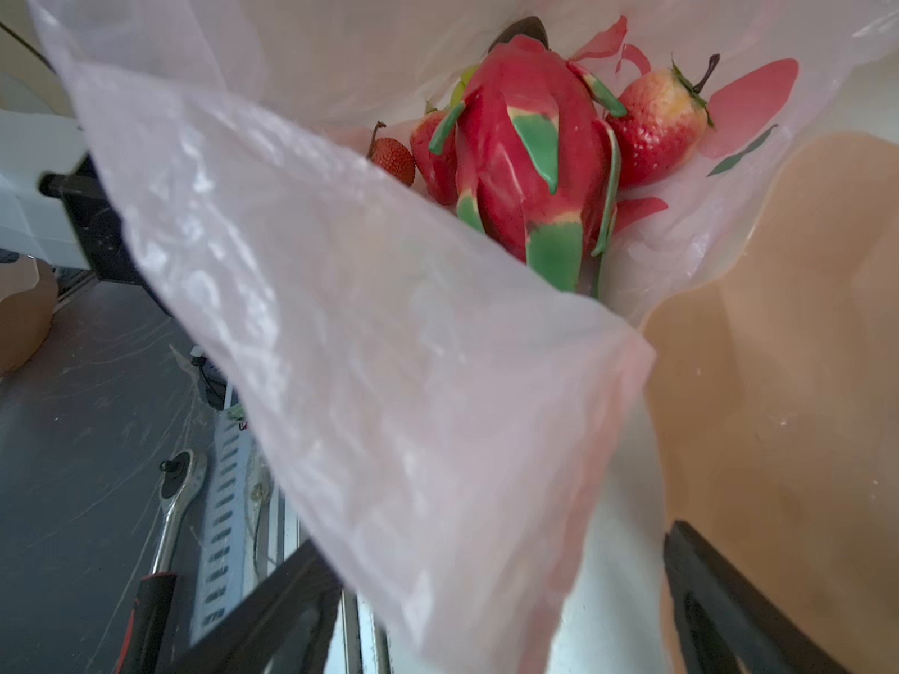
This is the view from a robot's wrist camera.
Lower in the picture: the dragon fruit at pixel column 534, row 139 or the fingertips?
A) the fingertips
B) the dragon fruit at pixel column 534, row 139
A
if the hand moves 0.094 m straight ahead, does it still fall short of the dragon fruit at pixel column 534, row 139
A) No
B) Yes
B
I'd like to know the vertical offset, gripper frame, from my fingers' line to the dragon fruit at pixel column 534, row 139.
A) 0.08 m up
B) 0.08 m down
A
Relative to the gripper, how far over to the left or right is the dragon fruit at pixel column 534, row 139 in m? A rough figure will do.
0.02 m to the right
